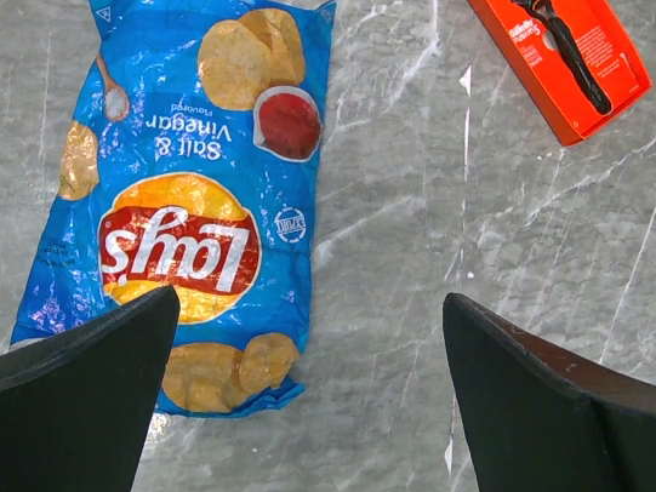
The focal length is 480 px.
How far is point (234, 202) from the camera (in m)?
0.307
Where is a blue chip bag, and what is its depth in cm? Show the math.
Pixel: (189, 158)
Edge pixels: (62, 162), (315, 213)
Size in the image = √((315 − 62)² + (213 − 162)²) = 258 px
True size ≈ 16.5 cm
Depth = focal length × true size ÷ size in the image = 480 × 16.5 ÷ 258 = 30.7 cm
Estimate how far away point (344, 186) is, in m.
0.361
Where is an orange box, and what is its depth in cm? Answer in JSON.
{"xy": [608, 49], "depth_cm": 41.3}
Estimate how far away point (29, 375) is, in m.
0.080
